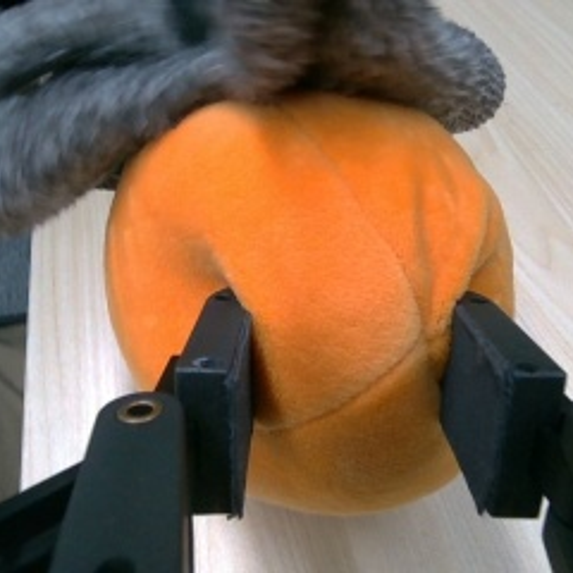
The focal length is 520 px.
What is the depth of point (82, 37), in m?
0.097
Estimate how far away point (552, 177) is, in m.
0.286
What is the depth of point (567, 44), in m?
0.377
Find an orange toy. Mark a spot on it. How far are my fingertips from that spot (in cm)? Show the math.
Where the fingertips would meet: pixel (334, 317), depth ≈ 11.2 cm
Orange toy: pixel (313, 201), depth ≈ 9.0 cm
Ahead = object depth - fingertip depth = 9.0 - 11.2 = -2.2 cm
Right of the fingertips ≈ -0.5 cm
Down from the fingertips ≈ -2.1 cm
Distance = √(ahead² + right² + down²) = √((-2.2)² + (-0.5)² + (-2.1)²) = 3.1 cm
